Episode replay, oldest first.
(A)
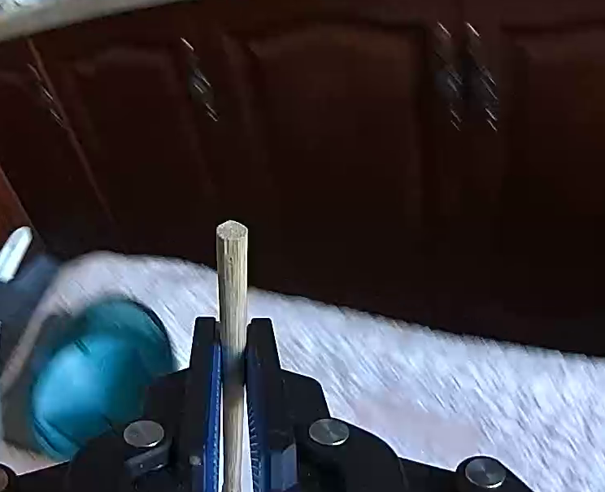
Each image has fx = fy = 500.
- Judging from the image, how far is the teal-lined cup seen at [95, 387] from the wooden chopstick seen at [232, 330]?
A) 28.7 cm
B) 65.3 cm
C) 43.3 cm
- A)
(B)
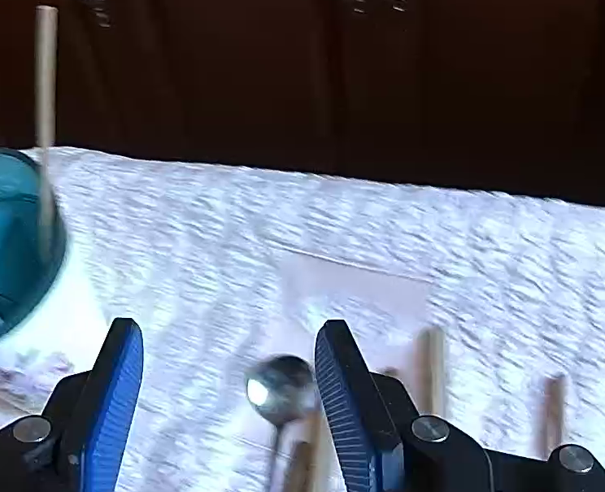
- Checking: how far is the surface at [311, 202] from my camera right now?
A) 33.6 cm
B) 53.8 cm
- A)
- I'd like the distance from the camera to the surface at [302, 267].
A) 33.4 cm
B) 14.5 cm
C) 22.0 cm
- A)
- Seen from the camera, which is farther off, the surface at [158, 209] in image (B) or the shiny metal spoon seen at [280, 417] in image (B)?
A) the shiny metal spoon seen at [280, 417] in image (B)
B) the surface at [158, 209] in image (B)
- B)
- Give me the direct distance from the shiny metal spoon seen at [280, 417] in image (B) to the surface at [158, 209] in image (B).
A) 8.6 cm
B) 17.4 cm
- B)
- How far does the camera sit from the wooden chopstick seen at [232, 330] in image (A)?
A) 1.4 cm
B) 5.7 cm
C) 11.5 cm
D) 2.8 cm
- C)
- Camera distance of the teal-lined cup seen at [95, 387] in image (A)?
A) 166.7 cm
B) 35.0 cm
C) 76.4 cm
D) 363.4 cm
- B)
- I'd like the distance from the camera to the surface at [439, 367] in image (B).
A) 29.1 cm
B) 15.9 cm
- A)
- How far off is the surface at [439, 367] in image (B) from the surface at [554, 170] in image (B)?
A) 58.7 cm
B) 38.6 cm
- A)
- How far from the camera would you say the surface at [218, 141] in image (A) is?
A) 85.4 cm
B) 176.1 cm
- A)
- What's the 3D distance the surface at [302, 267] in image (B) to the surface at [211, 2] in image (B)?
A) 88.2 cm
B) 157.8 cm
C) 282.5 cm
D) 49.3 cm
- D)
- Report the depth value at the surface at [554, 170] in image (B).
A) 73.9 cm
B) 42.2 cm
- A)
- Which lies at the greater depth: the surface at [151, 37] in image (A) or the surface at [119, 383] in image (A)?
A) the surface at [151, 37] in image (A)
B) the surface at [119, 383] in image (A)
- A)
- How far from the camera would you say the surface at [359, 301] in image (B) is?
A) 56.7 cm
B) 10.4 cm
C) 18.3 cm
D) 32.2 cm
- D)
